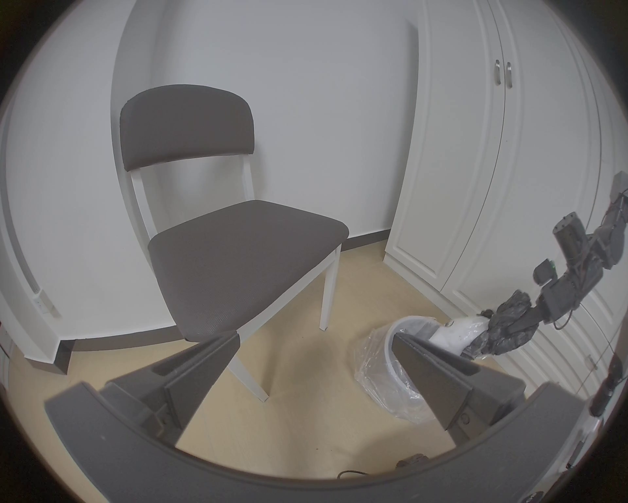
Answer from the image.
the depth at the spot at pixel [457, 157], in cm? It's about 48.7 centimeters away.
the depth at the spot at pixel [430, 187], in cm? It's about 63.6 centimeters away.
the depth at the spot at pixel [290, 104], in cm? It's about 54.1 centimeters away.
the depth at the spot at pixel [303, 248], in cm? It's about 30.9 centimeters away.
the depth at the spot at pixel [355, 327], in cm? It's about 64.7 centimeters away.
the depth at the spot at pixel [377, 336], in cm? It's about 39.0 centimeters away.
